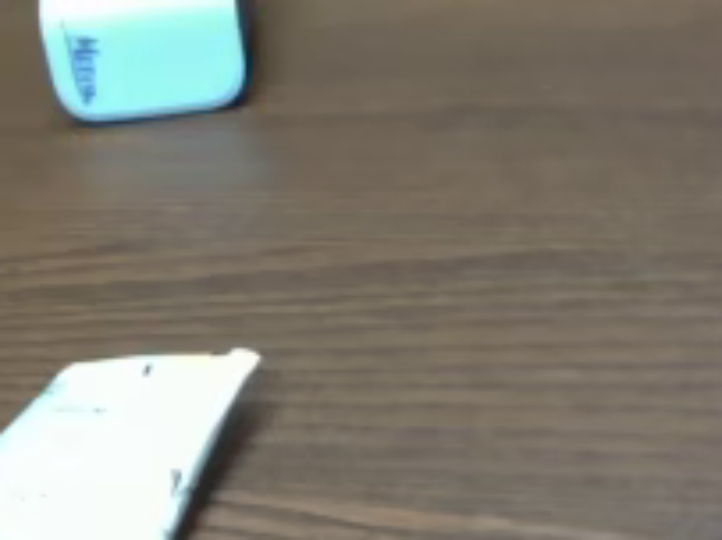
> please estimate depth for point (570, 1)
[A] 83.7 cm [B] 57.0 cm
B
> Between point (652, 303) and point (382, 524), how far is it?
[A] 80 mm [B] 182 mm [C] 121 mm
C
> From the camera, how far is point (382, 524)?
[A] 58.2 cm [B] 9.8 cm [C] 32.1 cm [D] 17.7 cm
C
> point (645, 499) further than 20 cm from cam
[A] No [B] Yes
B
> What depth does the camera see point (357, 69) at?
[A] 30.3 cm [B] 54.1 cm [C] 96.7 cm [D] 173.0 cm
B
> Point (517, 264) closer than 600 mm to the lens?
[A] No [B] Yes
B
